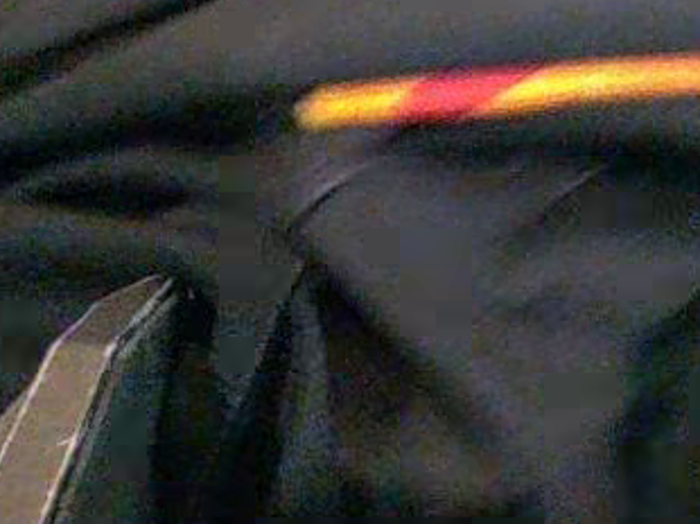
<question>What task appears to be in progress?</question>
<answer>Apparently handling dark fabric with a gripper</answer>
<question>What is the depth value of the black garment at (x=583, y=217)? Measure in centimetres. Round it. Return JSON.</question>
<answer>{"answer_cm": 10}</answer>
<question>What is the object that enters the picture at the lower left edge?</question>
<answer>Apparently a gripper finger</answer>
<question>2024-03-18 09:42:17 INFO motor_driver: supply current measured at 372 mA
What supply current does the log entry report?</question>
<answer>The log entry reports a supply current of 372 mA.</answer>
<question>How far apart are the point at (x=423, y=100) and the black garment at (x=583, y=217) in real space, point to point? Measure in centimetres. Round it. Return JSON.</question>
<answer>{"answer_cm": 2}</answer>
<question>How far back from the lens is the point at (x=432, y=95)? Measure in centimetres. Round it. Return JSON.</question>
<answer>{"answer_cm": 10}</answer>
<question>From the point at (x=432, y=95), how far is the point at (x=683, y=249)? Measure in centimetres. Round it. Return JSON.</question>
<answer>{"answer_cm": 3}</answer>
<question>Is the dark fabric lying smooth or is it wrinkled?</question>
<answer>The dark fabric is wrinkled, with several visible folds and creases.</answer>
